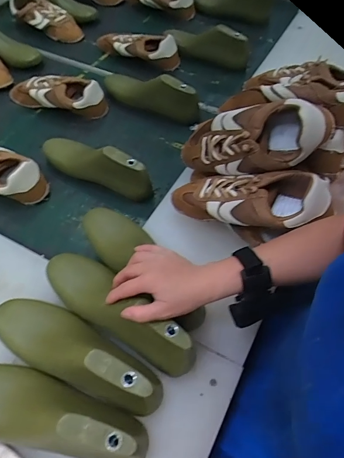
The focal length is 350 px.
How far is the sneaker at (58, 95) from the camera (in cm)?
85.1
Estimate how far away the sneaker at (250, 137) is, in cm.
55.5
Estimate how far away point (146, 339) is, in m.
0.45
